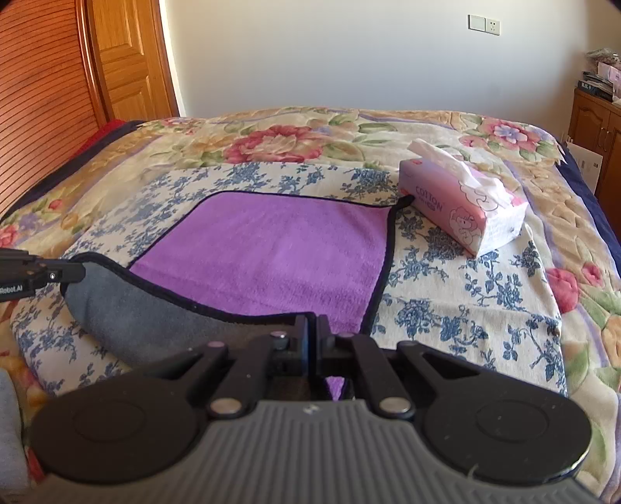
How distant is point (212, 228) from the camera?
356 millimetres

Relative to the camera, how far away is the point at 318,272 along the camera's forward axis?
0.28 metres

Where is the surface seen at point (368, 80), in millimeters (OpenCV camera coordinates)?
(309, -948, 1347)

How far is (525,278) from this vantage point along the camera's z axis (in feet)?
0.82

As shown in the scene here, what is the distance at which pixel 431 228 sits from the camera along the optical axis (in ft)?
1.09

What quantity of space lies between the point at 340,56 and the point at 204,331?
160.5 centimetres

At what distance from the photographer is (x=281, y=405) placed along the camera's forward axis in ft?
0.18

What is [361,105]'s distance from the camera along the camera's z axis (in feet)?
4.77

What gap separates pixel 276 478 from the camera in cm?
3.6

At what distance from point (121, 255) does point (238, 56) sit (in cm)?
165.9

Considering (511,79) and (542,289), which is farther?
(511,79)

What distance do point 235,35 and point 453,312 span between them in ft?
6.16

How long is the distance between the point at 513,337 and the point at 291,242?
24.9 centimetres

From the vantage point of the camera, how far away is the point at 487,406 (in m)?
0.05

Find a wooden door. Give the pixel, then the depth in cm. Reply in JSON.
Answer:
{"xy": [128, 58], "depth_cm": 117.8}

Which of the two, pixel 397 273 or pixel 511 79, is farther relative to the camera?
pixel 511 79

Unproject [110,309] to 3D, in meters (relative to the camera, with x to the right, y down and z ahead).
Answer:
(-0.176, 0.048, 0.202)
